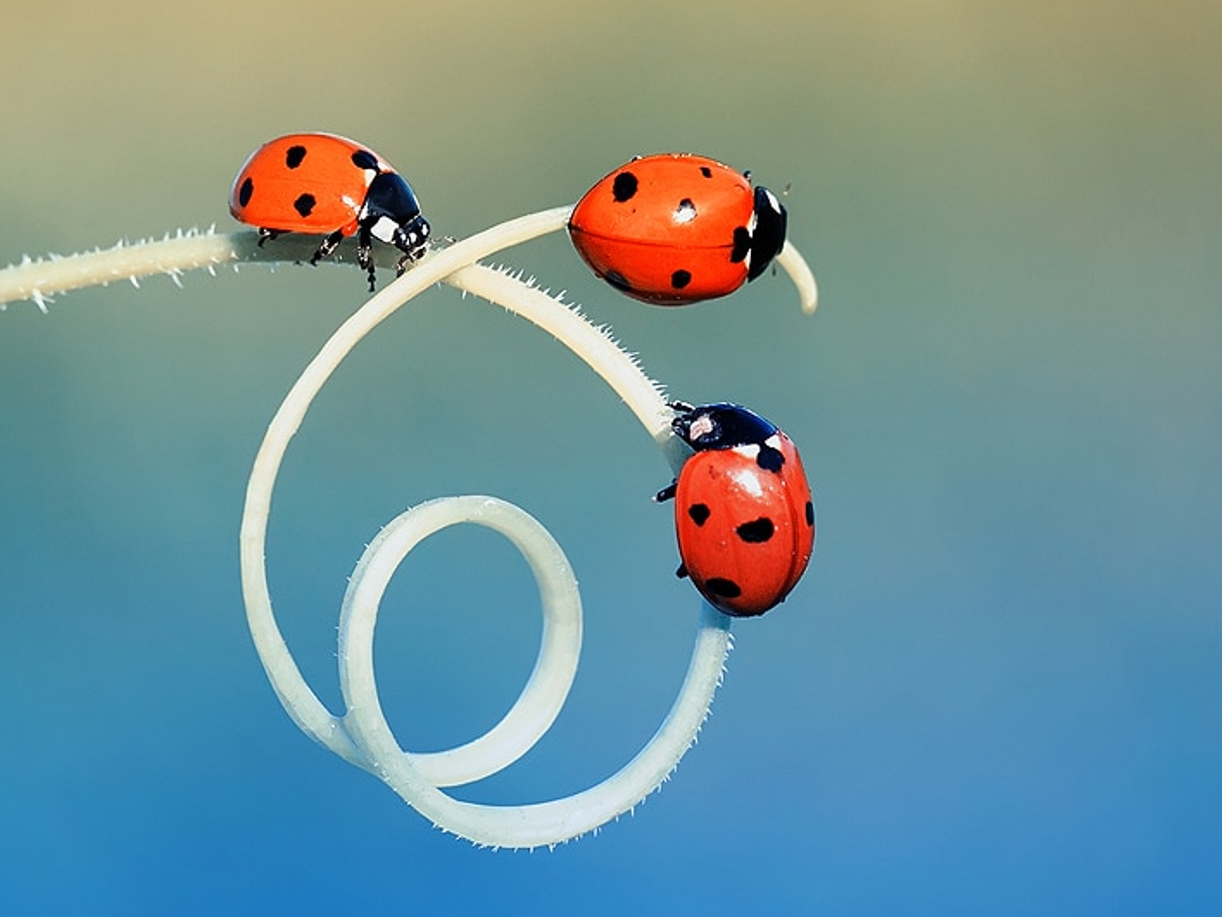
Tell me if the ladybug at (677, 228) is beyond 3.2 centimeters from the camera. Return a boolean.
true

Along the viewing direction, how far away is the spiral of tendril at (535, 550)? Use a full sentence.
From the look of it, the spiral of tendril at (535, 550) is 7.4 centimeters from the camera.

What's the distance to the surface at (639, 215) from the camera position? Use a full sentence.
Along the camera's viewing axis, the surface at (639, 215) is 7.1 centimeters out.

